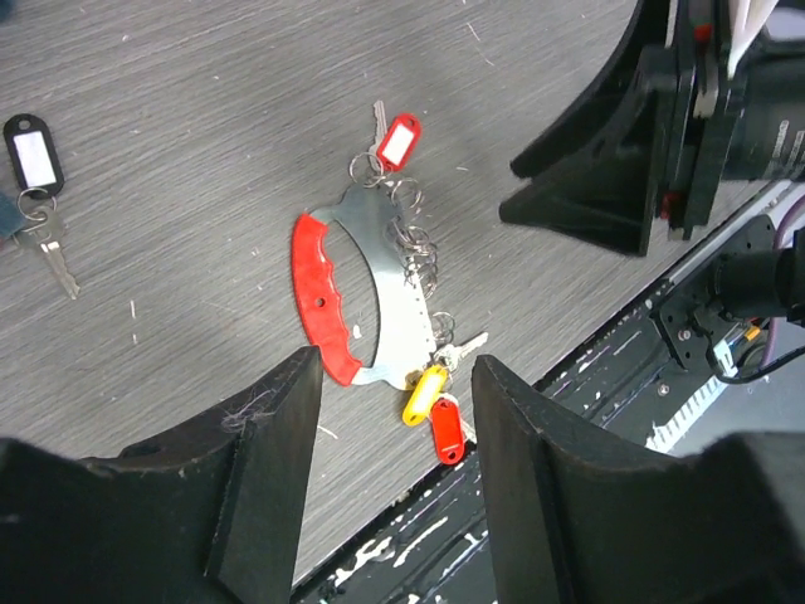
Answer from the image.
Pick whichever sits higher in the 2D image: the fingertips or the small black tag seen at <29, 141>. The small black tag seen at <29, 141>.
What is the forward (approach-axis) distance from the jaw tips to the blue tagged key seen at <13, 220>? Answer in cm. 10.7
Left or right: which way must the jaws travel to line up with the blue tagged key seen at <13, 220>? left
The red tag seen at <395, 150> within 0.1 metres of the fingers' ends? No.
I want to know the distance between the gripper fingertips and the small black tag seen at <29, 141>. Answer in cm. 25.6
